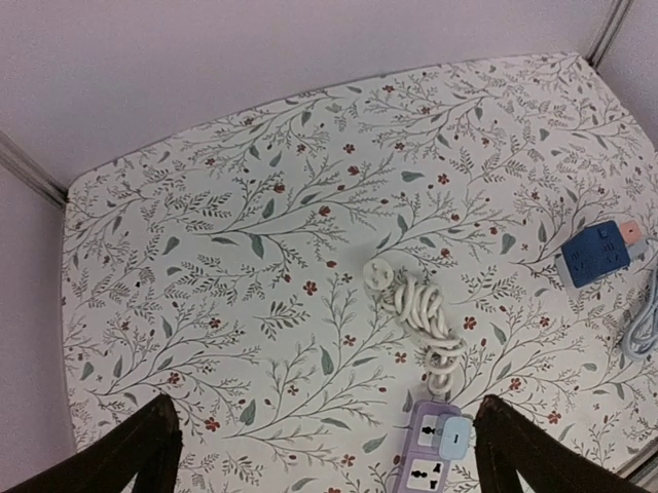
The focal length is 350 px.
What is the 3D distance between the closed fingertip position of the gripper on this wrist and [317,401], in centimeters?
30.4

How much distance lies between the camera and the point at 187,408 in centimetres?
37.3

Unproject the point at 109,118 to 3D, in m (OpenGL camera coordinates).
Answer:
(-0.345, 0.195, -0.464)

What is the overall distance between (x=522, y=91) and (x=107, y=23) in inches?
26.23

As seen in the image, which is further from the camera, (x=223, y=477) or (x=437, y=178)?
(x=437, y=178)

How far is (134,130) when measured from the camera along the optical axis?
0.506 meters

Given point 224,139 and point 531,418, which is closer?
point 531,418

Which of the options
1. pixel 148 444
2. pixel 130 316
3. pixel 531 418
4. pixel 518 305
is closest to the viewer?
pixel 148 444

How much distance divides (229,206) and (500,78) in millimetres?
522

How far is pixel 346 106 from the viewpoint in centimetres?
53.4

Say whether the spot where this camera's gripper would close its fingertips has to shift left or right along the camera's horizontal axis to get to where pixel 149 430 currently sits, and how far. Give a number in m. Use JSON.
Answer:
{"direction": "left", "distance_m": 0.047}

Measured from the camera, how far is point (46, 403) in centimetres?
36.9

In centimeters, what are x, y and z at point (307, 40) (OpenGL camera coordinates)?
(-2.7, 29.8, -46.3)

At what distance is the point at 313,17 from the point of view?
16.90 inches

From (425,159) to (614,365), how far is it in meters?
0.399

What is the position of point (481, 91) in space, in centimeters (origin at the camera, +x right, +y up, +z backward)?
(27.0, 25.8, -52.9)

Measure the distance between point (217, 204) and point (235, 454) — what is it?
33.2cm

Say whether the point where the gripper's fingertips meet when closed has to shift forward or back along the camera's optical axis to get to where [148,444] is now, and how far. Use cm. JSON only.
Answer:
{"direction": "back", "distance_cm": 1.9}

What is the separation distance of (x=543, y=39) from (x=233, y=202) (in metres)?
0.674

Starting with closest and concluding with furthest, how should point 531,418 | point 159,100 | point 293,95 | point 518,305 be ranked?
point 531,418, point 518,305, point 159,100, point 293,95

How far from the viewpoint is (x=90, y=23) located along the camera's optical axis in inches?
12.56

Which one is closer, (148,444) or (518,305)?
(148,444)

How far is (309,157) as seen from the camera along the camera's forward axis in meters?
0.498

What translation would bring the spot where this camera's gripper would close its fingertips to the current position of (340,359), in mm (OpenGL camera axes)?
(17, -83, -293)

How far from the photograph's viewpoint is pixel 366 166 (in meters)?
0.483

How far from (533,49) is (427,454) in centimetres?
73.8

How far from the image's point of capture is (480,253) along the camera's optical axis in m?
0.420
